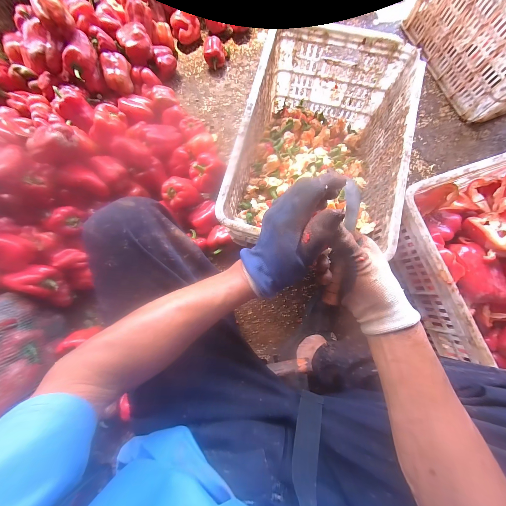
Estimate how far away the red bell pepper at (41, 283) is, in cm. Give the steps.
Edge pixels: (0, 278), (72, 302)
Real size ≈ 24.1 cm
Size in the image = √((72 - 0)² + (302 - 278)²) = 76 px
Focal length ≈ 220 px
Depth = focal length × real size / size in the image = 220 × 24.1 / 76 = 69.8 cm
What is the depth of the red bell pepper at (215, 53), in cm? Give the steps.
Edge pixels: (208, 36), (219, 69)
Real size ≈ 13.5 cm
Size in the image = √((219 - 208)² + (69 - 36)²) = 35 px
Depth = focal length × real size / size in the image = 220 × 13.5 / 35 = 84.9 cm
